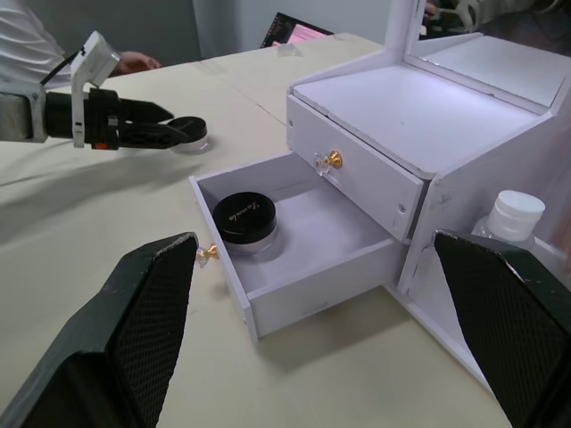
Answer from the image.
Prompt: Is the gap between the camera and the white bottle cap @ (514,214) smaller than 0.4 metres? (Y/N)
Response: Y

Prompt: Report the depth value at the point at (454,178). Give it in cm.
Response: 19.9

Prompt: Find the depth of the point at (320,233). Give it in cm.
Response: 31.4

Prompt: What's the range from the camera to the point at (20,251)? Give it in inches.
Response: 12.4

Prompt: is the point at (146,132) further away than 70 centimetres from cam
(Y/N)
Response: N

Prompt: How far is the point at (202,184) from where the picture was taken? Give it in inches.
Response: 12.1

